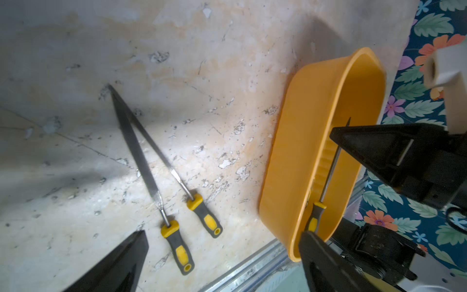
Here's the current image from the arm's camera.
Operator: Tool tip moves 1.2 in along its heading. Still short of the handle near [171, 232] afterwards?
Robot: yes
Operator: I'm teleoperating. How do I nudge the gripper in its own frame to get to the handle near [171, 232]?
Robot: Shift 5.1 cm to the left, 4.8 cm down and 4.1 cm forward.
